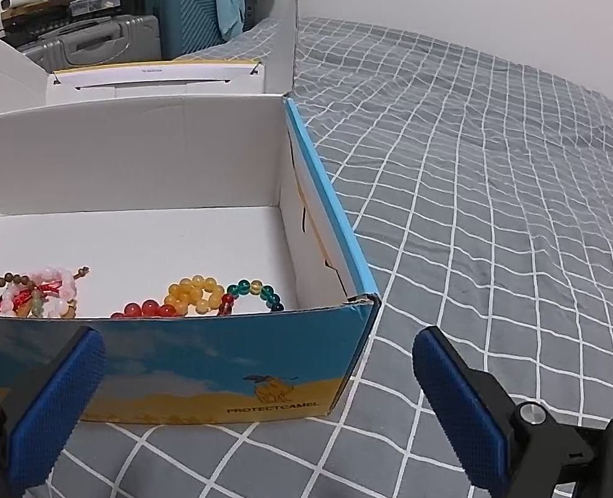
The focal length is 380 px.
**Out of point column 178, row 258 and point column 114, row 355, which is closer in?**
point column 114, row 355

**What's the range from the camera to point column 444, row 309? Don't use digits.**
thirty-one centimetres

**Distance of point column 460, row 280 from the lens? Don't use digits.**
thirty-four centimetres

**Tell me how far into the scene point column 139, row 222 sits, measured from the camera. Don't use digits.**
thirty-five centimetres

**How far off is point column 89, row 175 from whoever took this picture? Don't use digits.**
thirty-two centimetres

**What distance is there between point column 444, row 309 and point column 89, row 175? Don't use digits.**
thirty-five centimetres

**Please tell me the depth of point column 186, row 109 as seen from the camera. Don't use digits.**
thirty-one centimetres

